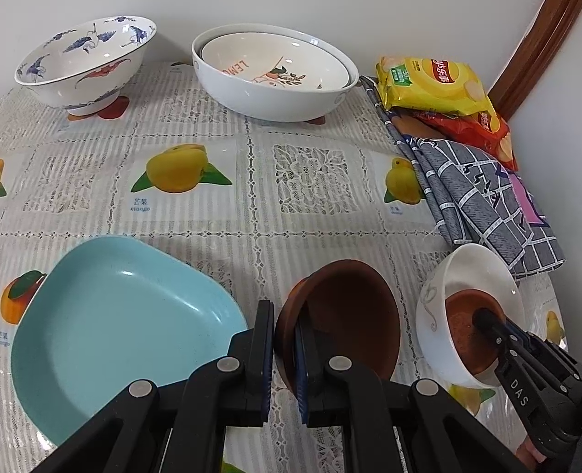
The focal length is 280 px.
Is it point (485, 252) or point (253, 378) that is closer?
point (253, 378)

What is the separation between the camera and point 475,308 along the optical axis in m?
0.198

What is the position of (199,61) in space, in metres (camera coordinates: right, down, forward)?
(-0.088, -0.171, 0.228)

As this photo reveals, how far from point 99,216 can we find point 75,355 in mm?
115

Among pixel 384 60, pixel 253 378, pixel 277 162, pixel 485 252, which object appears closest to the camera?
pixel 253 378

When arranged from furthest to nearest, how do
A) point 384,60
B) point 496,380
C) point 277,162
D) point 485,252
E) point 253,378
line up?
point 384,60, point 277,162, point 485,252, point 496,380, point 253,378

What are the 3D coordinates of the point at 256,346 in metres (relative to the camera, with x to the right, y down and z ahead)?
(-0.011, 0.035, 0.085)

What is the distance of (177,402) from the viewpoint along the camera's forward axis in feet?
0.210

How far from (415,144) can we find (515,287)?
0.205 m

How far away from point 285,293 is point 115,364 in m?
0.133

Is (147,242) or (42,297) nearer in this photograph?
(42,297)

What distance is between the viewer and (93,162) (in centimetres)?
21.9

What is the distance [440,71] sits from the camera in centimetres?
32.9

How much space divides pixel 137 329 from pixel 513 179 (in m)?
0.512

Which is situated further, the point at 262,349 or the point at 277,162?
the point at 277,162

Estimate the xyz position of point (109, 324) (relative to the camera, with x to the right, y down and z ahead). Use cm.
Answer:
(-12.0, 5.9, 15.3)

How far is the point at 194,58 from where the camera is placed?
9.11 inches

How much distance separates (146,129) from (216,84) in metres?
0.089

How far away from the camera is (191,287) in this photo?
0.546 ft

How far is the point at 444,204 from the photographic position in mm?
276

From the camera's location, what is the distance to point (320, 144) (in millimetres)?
291

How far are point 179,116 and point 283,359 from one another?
0.277 m

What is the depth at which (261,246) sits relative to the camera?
0.224 m
